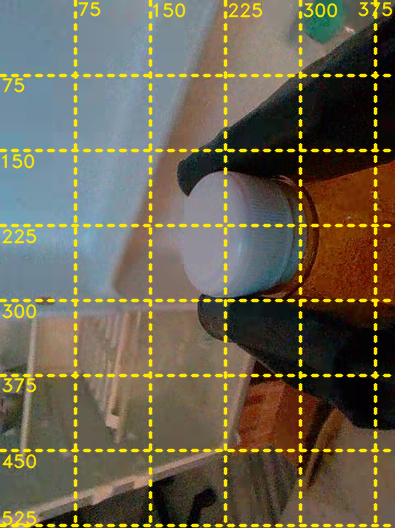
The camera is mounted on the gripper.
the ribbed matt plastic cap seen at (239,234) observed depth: 6.7 cm
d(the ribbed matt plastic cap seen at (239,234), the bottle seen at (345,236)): 3.1 cm
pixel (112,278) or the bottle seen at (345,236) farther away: pixel (112,278)
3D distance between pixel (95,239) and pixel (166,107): 16.4 cm
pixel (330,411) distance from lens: 77.4 cm
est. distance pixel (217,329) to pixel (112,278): 24.8 cm
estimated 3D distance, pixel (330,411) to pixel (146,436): 42.8 cm
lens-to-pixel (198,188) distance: 8.0 cm
